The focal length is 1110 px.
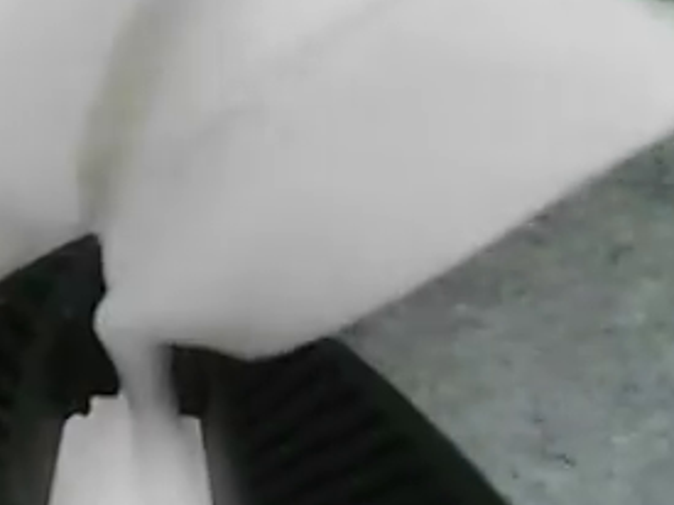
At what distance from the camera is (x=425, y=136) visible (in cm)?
11.1

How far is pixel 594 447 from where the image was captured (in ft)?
0.529

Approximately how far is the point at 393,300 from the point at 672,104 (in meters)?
0.040

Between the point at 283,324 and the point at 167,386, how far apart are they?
0.049 feet

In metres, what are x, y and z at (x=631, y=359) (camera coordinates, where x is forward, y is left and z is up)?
(0.146, -0.036, -0.013)

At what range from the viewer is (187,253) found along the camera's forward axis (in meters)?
0.117

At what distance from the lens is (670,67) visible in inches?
4.27

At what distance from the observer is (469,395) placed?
0.495 ft

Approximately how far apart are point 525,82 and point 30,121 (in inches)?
1.90

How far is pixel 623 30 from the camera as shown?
105 millimetres

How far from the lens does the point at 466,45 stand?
0.341ft

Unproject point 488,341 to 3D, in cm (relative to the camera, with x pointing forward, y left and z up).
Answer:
(14.2, -1.8, -1.1)

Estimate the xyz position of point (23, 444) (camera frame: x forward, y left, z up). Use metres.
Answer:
(0.099, 0.028, -0.017)

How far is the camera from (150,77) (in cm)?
10.5

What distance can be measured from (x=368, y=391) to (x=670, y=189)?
0.041 m

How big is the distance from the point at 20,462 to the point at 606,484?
9.8 centimetres

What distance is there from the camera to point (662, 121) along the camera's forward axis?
11.2 cm
